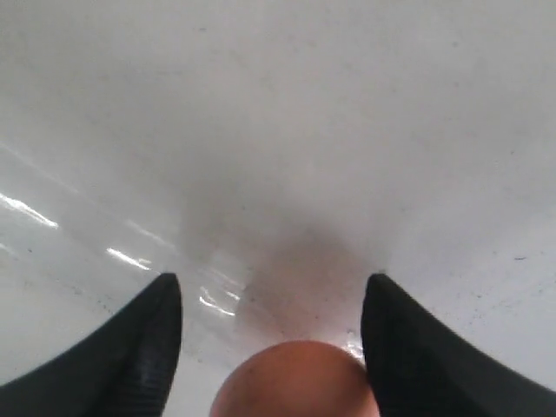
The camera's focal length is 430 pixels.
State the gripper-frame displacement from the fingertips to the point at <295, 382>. 0.2 in right / 0.4 in down / 0.7 in back.
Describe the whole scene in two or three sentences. A pale grey, glossy surface with small specks and bright streaks of reflected light fills most of the view. At the bottom, a rounded reddish-orange object sits between two dark, blurry gripper fingers. A faint reddish reflection shows on the surface just above the object.
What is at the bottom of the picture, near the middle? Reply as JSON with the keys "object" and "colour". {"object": "smooth rounded object, partly cut off by the edge of the picture", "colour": "reddish-orange"}
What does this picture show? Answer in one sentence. It shows a close-up of two dark gripper fingers on either side of a rounded reddish-orange item over a shiny, light grey surface.
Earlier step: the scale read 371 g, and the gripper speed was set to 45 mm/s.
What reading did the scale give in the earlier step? The scale read 371 g.
